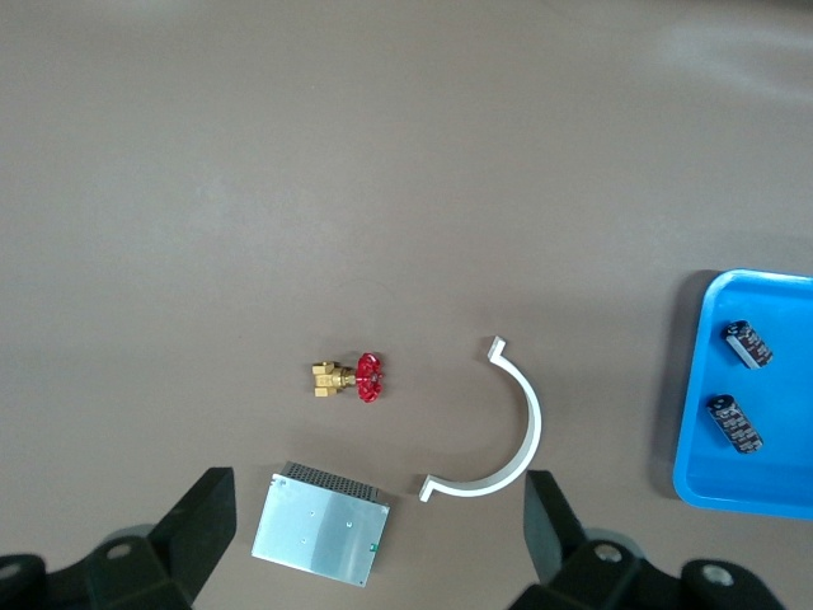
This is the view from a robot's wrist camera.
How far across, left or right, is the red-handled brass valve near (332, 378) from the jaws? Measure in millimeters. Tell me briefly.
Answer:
Around 74 millimetres left.
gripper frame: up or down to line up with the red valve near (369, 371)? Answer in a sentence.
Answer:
To aim directly at the red valve near (369, 371), the end effector must shift, in its own frame, down.
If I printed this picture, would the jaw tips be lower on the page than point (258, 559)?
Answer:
No.
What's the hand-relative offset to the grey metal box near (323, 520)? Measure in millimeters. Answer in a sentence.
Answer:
I'd say 84 millimetres left, 194 millimetres down and 345 millimetres forward.
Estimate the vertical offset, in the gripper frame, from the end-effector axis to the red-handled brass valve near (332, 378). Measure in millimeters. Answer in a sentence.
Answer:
In gripper coordinates, the vertical correction needed to align with the red-handled brass valve near (332, 378) is 41 millimetres down.
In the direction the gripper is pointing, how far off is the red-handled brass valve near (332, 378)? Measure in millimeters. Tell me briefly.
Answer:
Roughly 359 millimetres ahead of the tips.
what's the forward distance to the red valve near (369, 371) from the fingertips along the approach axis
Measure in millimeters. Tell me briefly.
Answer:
Around 344 millimetres forward.
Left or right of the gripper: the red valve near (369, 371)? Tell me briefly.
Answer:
Looks like left.
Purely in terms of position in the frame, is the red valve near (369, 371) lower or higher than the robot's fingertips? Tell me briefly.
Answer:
The red valve near (369, 371) is higher in the frame.
